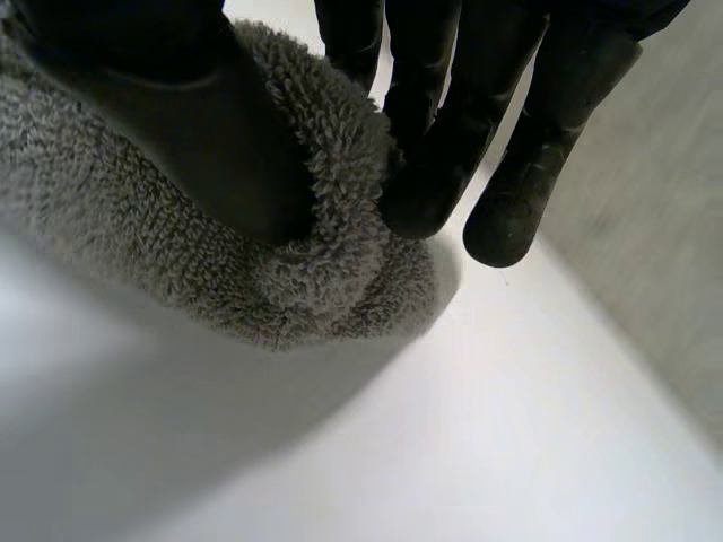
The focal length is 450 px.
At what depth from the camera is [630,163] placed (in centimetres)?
55.7

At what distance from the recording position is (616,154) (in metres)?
0.565

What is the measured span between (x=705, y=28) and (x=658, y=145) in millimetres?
129

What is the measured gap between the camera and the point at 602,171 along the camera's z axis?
1.892 ft

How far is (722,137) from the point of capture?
0.502 metres

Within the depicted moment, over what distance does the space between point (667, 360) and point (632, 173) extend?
0.243m

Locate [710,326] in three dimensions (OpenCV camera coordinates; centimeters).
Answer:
(42.6, 7.2, 53.3)

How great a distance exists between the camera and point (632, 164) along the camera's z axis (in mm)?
556

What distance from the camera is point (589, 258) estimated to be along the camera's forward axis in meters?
0.600

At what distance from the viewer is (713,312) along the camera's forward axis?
0.529 meters

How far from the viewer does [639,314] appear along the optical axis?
574 millimetres

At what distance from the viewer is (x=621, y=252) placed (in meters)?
0.576

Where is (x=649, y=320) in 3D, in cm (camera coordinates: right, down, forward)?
(37.6, 6.8, 56.9)

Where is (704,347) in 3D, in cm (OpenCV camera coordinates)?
(42.4, 9.8, 53.9)

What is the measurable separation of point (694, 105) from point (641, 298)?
0.237 metres
